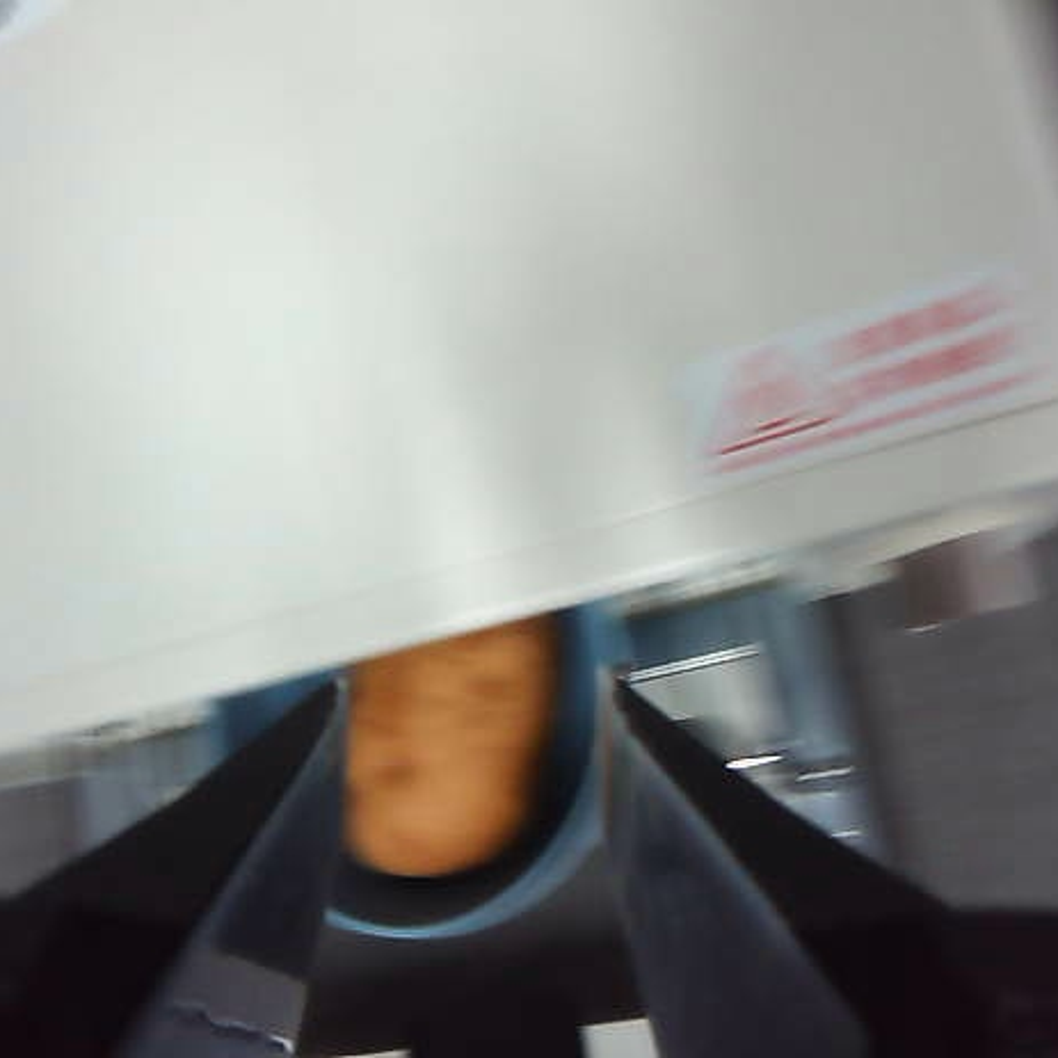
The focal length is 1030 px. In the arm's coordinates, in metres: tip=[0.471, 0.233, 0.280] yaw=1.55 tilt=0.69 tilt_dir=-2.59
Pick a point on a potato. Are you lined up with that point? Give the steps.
Potato: pixel (446, 750)
Where the gripper would land if lowered straight down: (774, 715)
Error right in the image ≈ -0.065 m
Error up in the image ≈ -0.011 m
Image right, in the arm's axes = (cos(yaw), sin(yaw)) = (cos(1.55), sin(1.55)) = (0.021, 1.000)
Image up, in the arm's axes = (-sin(yaw), cos(yaw)) = (-1.000, 0.021)
Move = error right × image right + error up × image up = -0.065 × (0.021, 1.000) + (-0.011) × (-1.000, 0.021) = (0.010, -0.065) m
New position = tip + move = (0.471, 0.233) + (0.010, -0.065) = (0.481, 0.168) m
Distance to move = √(0.010² + (-0.065)²) = 0.066 m
Lined up (within 0.02 m)? 0.066 ≥ 0.02, so no
